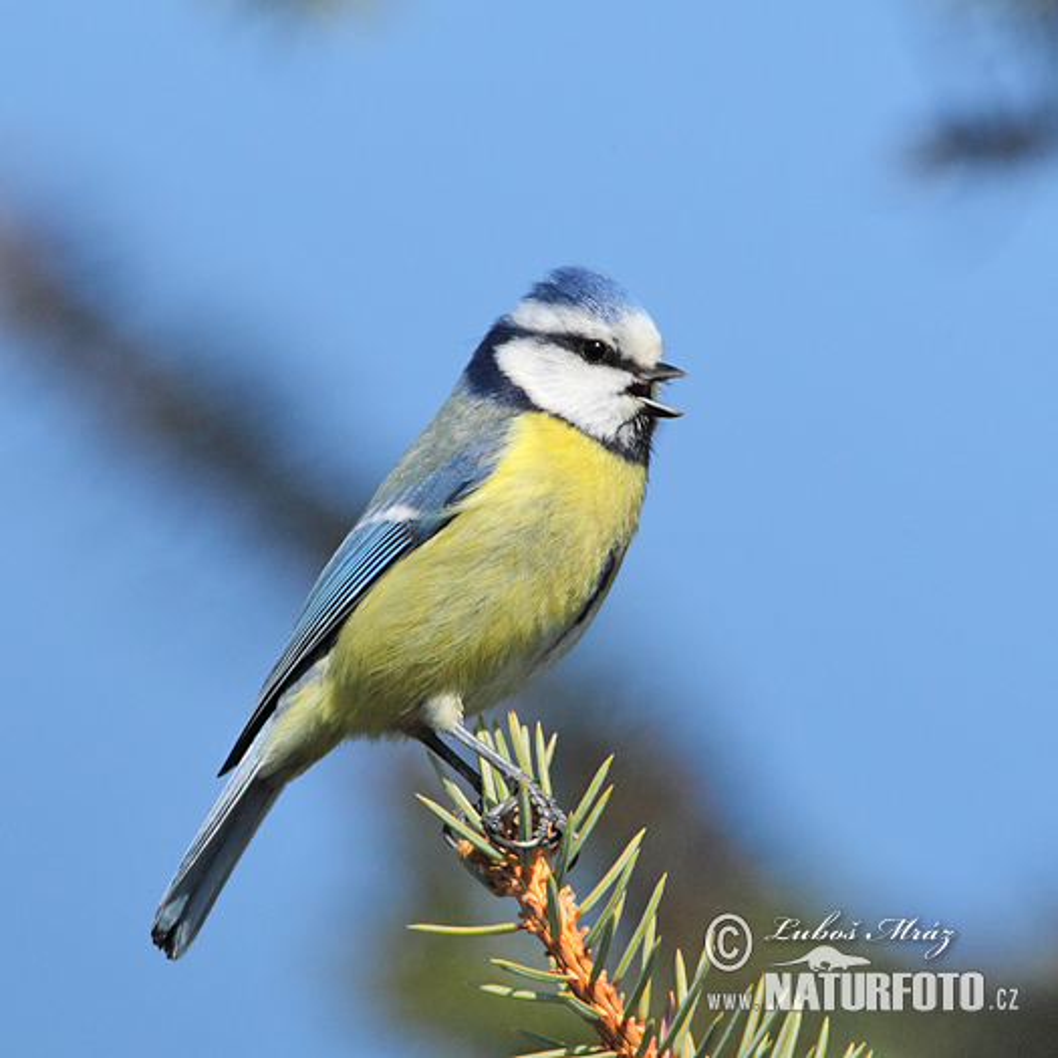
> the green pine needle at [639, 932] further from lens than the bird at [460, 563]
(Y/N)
N.
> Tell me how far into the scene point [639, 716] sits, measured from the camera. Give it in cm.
25.7
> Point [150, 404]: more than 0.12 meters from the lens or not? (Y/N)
Y.
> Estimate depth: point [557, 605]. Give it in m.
0.283
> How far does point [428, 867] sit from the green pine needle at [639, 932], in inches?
2.0
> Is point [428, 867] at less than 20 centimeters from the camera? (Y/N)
N.
